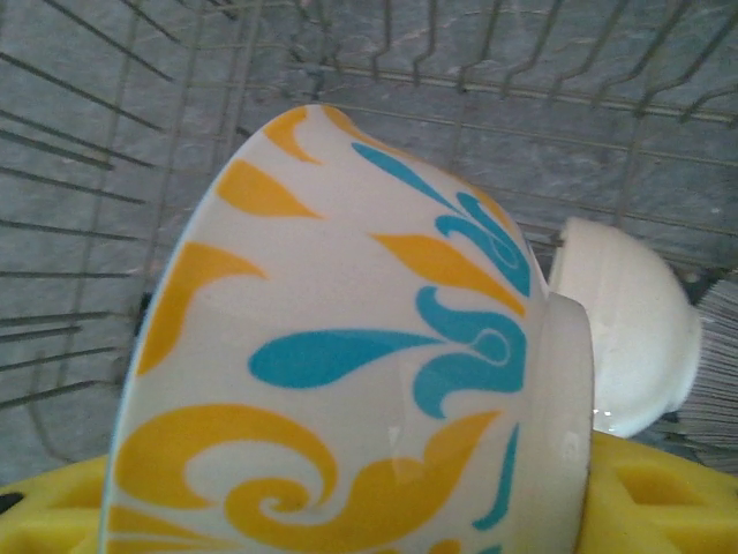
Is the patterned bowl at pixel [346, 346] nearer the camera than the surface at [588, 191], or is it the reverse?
patterned bowl at pixel [346, 346]

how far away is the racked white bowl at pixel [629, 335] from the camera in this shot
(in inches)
7.0

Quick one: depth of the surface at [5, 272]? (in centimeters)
38.5

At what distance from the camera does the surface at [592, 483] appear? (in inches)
2.6

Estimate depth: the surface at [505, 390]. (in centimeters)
6.0

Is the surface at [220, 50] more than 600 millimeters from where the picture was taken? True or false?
false

